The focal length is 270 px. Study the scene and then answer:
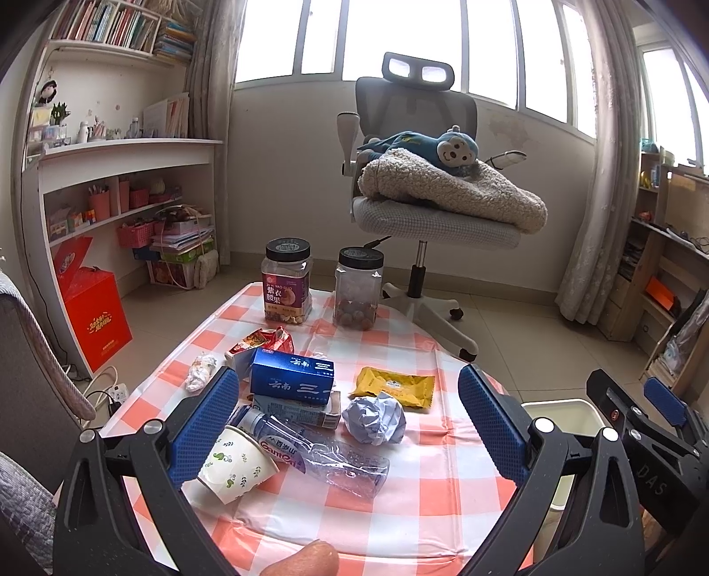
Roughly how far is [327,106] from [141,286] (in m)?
1.411

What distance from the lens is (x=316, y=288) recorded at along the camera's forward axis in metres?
1.366

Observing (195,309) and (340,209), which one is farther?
(340,209)

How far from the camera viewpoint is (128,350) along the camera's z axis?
0.773 m

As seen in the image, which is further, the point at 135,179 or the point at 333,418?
the point at 135,179

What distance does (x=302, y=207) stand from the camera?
137.5 cm

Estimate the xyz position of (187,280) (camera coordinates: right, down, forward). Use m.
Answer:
(-0.830, -0.065, 1.229)

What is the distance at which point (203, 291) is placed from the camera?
1248 millimetres

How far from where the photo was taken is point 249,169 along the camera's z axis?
130.4 centimetres

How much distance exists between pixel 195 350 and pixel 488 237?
0.722m

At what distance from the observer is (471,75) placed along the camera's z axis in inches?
39.45

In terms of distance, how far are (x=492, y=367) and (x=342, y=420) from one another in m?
0.740

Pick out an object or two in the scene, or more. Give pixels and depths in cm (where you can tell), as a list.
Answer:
- blue box (290, 375): 32.0 cm
- red box (95, 317)
- yellow packet (392, 388)
- cream bin (561, 417): 38.1 cm
- red wrapper (268, 344)
- crumpled paper ball (375, 419): 29.5 cm

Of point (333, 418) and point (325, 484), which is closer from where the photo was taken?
point (325, 484)

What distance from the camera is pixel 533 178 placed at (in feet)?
3.718

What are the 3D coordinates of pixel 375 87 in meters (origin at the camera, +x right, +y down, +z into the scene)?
(0.105, -0.824, 0.861)

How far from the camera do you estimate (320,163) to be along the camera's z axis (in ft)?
4.166

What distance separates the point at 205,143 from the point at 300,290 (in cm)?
105.5
